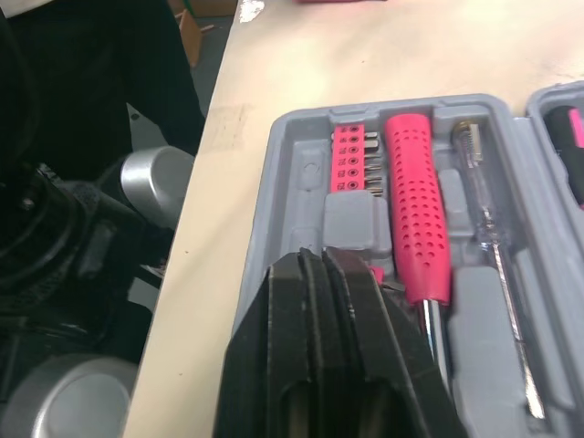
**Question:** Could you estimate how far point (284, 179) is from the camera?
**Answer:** Estimated at 182 millimetres.

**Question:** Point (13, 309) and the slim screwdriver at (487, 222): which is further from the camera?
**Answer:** Point (13, 309), I'd say.

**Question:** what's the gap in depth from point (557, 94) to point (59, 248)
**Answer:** About 94 millimetres further away.

